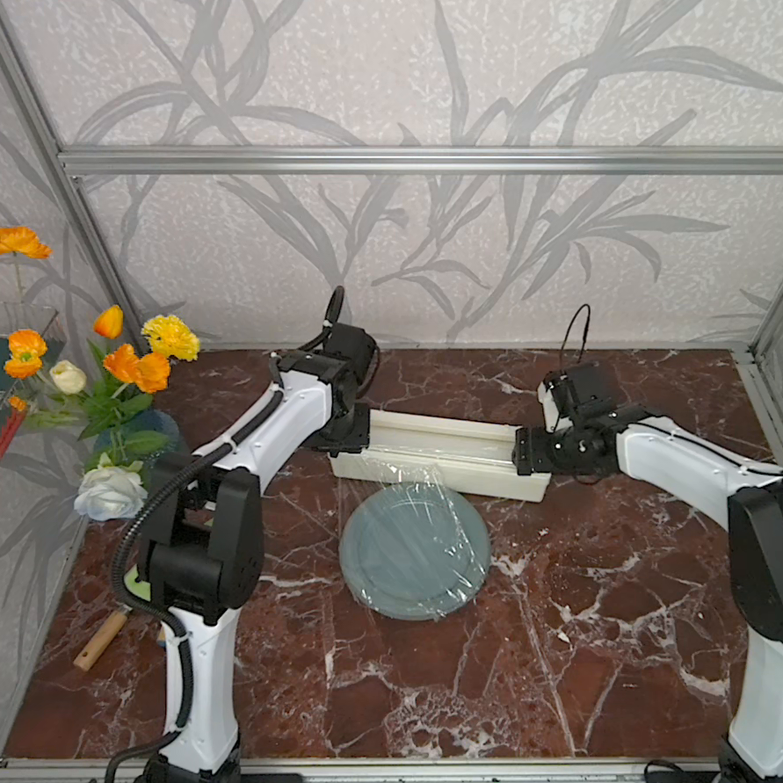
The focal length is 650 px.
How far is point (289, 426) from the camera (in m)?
0.65
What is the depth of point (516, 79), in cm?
89.5
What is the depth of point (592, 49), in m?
0.87
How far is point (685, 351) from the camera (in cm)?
124.5
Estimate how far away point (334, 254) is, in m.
1.12
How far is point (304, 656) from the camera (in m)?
0.87
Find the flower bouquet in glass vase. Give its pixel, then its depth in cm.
(117, 409), 85.4 cm
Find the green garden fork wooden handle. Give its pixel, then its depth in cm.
(109, 628), 86.8 cm
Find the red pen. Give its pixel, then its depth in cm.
(10, 429), 70.8 cm
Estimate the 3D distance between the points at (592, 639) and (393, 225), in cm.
70.6
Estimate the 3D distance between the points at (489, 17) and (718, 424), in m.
0.74
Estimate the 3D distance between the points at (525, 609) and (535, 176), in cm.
65.4
